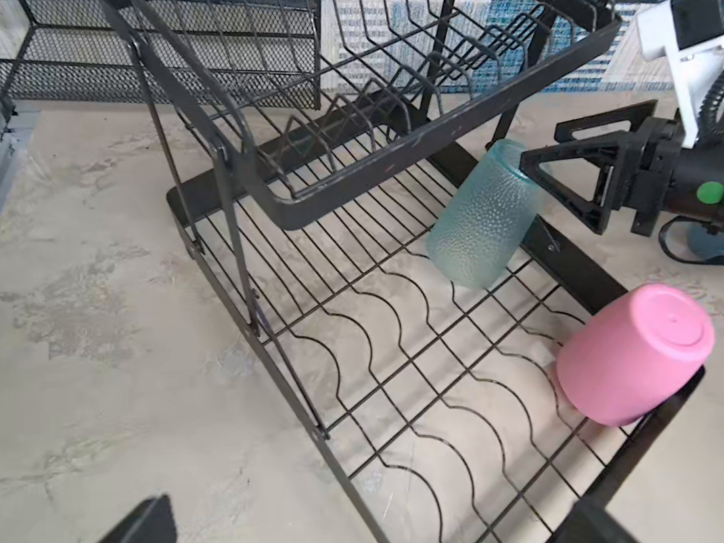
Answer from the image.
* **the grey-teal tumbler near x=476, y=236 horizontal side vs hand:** right
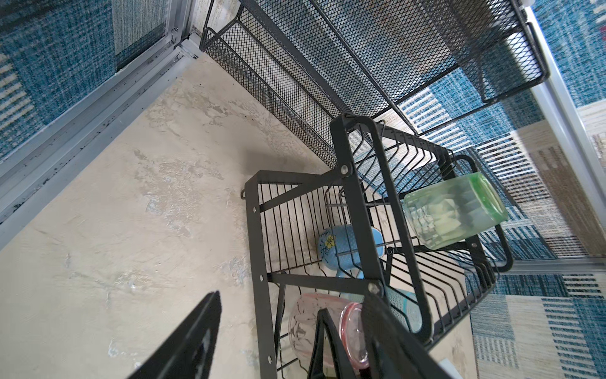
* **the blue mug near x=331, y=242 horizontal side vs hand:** right
